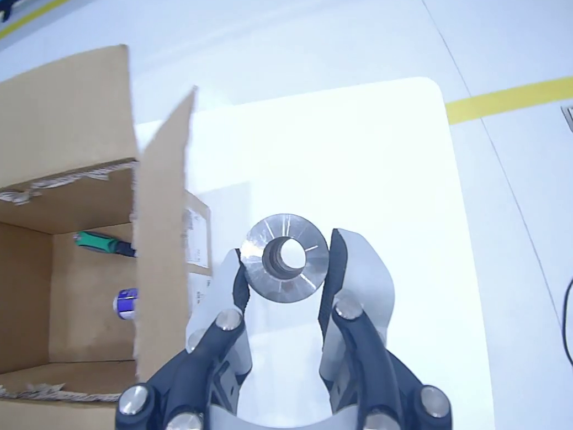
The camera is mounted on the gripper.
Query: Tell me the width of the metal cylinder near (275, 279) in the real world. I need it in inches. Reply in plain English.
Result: My estimate is 1.4 inches.
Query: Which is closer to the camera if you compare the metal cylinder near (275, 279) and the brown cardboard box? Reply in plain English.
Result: The metal cylinder is closer.
